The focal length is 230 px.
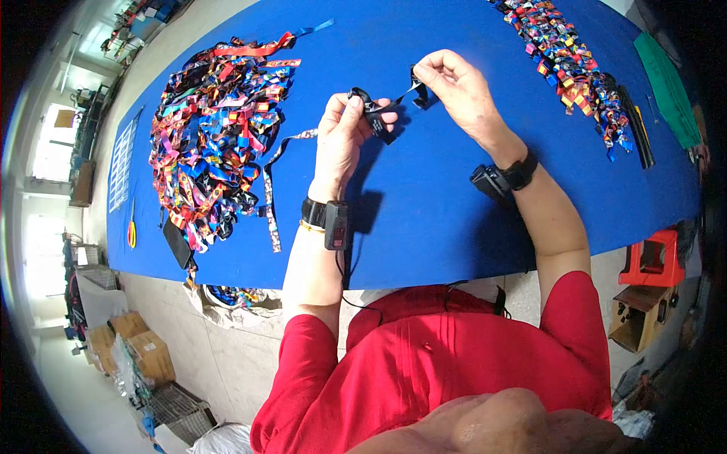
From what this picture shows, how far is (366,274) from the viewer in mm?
398

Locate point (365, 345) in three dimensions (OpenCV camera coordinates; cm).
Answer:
(0.5, 15.8, 26.8)

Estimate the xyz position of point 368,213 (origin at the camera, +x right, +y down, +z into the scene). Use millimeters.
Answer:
(13, -13, 395)

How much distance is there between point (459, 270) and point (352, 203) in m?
0.221

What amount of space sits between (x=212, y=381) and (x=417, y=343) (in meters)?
2.279

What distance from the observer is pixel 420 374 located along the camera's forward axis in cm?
20.9

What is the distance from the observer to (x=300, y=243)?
345 millimetres

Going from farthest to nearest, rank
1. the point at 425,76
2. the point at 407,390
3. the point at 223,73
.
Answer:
the point at 223,73 > the point at 425,76 > the point at 407,390

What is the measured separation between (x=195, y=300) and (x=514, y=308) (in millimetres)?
1613

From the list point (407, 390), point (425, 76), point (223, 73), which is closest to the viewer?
point (407, 390)

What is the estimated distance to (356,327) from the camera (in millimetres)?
471

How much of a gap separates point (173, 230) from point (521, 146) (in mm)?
797

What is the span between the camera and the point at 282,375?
0.761 ft

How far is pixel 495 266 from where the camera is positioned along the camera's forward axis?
0.359 meters

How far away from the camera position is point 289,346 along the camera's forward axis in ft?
0.923

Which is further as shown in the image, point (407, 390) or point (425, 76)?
point (425, 76)

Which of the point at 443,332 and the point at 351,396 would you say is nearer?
the point at 351,396

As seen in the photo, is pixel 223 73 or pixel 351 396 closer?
pixel 351 396

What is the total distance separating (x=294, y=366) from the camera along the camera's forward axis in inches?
9.55

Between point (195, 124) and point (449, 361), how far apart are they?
2.088 ft

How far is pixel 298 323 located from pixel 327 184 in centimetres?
20.7

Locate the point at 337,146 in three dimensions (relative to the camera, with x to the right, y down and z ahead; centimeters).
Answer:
(-3.1, -9.9, 29.8)

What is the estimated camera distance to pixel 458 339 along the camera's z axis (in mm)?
244
